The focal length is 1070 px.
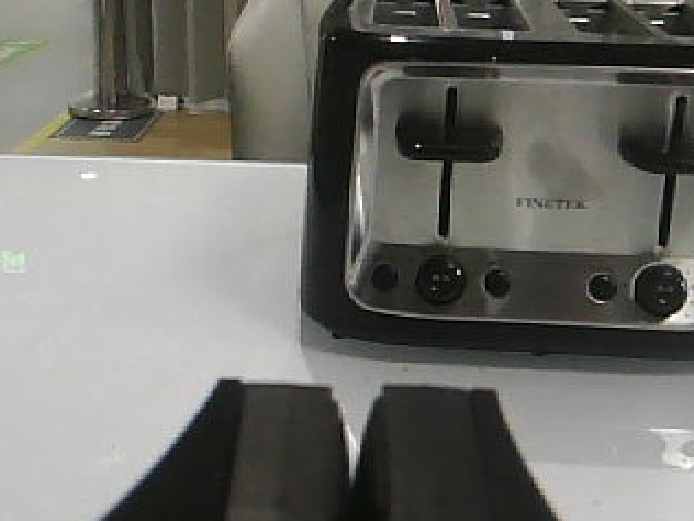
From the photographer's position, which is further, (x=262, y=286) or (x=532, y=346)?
(x=262, y=286)

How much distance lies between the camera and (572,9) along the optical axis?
27.06 inches

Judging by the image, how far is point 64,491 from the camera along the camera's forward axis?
46.9cm

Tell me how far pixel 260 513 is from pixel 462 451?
0.02 meters

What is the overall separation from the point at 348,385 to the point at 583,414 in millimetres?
120

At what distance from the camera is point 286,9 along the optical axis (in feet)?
4.75

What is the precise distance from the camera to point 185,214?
0.81 m

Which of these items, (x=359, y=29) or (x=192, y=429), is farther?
(x=359, y=29)

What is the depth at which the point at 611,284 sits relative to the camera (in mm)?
571

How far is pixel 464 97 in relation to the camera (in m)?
0.54

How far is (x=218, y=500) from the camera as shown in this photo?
0.09 m

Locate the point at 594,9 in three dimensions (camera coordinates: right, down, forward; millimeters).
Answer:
(159, -161, 688)

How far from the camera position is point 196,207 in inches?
32.30

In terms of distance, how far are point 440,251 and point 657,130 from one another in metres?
0.13

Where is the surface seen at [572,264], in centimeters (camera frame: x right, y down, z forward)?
(12.0, 0.2, 57.2)

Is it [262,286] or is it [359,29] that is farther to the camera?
[262,286]

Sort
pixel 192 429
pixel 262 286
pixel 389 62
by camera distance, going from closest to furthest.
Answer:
pixel 192 429, pixel 389 62, pixel 262 286

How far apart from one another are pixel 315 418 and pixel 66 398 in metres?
0.46

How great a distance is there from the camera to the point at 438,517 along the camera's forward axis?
0.09 metres

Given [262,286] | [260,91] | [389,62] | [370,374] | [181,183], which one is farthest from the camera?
[260,91]

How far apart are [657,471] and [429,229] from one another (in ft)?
0.55

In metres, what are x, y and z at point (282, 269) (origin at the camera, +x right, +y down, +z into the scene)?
(-0.043, 0.006, 0.709)

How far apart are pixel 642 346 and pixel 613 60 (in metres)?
0.15
